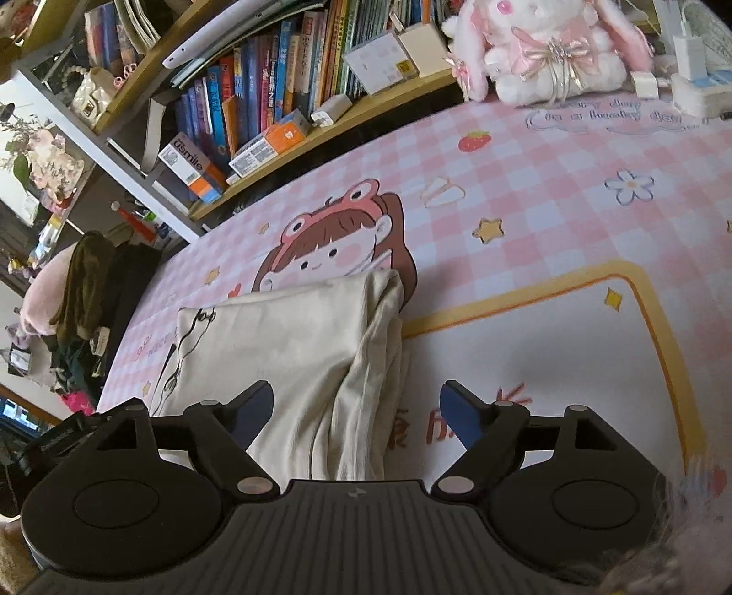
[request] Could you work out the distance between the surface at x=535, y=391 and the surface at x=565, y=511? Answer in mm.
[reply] Close to 138mm.
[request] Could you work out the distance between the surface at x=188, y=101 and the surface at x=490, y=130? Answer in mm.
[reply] Close to 521mm.
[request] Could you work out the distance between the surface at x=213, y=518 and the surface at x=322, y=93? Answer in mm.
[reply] Close to 567mm.
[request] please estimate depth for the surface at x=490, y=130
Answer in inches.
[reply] 12.4in, roughly.
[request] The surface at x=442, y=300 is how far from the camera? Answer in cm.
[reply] Estimated at 23.5cm.
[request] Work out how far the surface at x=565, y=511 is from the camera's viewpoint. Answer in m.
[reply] 0.043m, roughly.
